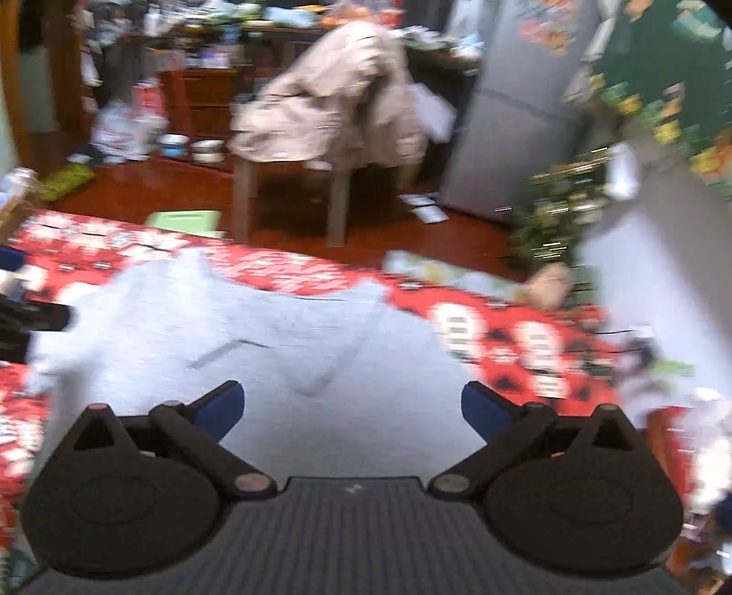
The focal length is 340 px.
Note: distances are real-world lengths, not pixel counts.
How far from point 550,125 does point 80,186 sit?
2.542 m

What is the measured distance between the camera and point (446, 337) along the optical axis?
0.390 m

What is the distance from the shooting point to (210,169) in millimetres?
1606

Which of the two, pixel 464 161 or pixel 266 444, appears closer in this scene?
pixel 266 444

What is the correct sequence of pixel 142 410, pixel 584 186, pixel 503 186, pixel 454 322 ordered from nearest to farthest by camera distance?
pixel 142 410 → pixel 454 322 → pixel 584 186 → pixel 503 186

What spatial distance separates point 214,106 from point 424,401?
73.17 inches

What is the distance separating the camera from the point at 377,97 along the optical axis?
85.7cm

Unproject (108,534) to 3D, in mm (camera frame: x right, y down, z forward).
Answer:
(-38, 36, 33)

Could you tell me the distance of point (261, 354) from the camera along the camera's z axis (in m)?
0.350

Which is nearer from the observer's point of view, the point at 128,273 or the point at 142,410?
the point at 142,410

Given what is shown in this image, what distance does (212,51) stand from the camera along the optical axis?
4.394ft

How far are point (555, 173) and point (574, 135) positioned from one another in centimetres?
27.1

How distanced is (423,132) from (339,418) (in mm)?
1035

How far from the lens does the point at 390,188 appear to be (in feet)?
5.051

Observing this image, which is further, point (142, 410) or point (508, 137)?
point (508, 137)

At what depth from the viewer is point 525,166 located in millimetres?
1365

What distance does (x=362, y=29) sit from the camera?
71.5 centimetres

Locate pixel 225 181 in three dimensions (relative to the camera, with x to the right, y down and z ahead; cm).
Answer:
(-63.5, -59.3, 152.1)

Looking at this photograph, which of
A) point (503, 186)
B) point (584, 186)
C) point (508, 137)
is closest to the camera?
point (584, 186)

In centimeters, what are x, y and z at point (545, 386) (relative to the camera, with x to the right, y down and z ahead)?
(23.1, 10.2, 35.6)

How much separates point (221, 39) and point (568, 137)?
1780 millimetres

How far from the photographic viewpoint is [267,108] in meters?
0.965

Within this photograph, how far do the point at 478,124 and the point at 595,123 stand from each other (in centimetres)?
54.1
